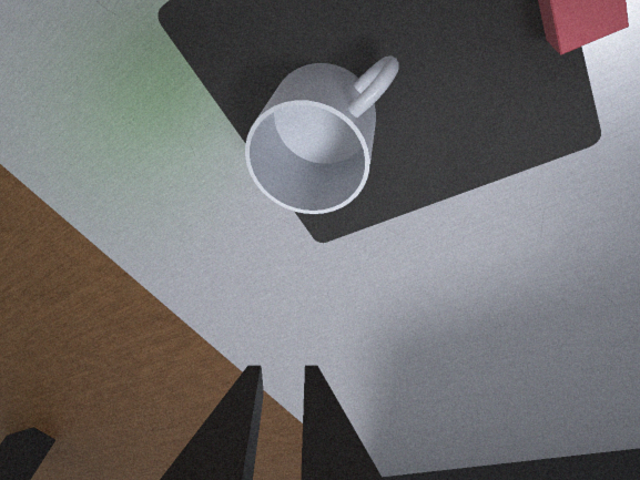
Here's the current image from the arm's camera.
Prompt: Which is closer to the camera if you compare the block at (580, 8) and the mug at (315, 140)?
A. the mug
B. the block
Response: B.

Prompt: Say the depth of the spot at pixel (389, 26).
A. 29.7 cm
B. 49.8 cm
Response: A.

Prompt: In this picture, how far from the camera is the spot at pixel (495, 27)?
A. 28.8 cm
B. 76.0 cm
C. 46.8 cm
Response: A.

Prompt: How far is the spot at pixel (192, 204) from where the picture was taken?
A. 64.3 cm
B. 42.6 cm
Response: B.

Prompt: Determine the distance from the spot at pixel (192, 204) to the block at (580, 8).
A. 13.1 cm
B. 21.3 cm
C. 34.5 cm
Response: C.

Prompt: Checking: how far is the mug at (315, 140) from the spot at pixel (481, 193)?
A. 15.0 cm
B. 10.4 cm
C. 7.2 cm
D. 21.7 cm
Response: A.

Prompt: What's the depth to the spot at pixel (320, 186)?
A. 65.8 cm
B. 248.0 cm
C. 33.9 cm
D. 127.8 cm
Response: C.

